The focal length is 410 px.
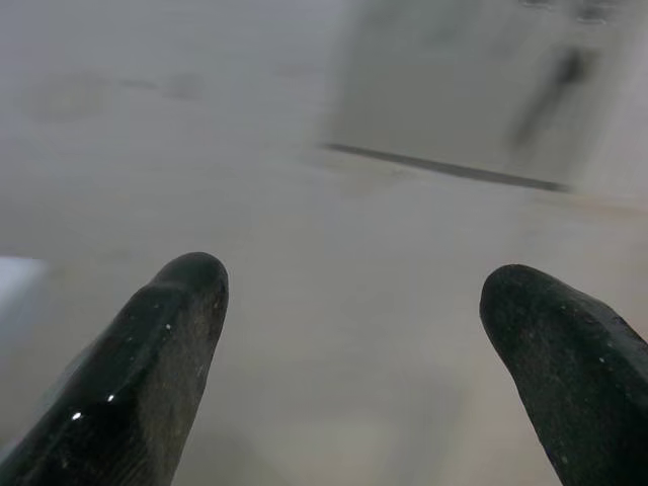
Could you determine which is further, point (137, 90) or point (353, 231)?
point (353, 231)

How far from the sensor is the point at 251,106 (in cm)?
41.4

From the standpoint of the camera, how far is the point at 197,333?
0.080 meters

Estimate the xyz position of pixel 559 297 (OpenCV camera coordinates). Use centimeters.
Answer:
(4.4, 1.1, 7.9)

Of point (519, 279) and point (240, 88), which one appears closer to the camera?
point (519, 279)

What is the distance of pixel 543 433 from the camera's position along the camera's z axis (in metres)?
0.079

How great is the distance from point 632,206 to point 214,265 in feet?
1.895

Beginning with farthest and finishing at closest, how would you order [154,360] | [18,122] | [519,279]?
1. [18,122]
2. [519,279]
3. [154,360]

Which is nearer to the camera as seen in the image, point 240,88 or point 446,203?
point 240,88

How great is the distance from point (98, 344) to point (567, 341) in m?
0.078

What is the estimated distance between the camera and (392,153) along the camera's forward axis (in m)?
0.447

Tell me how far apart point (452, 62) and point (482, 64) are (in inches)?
1.26

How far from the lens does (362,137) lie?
17.23 inches

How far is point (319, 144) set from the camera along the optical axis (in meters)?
0.436

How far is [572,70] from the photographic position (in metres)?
0.432

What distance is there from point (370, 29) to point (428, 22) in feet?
0.191

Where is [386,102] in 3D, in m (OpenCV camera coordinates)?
(0.058, -0.141, 0.427)

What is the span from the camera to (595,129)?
1.512 ft

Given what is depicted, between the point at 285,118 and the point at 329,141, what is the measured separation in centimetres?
5.1

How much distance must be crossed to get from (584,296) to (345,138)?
1.237ft

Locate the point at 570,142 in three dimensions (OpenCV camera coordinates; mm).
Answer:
(270, -109, 463)

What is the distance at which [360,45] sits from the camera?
40.4 cm

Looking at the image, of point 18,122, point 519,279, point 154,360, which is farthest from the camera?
point 18,122
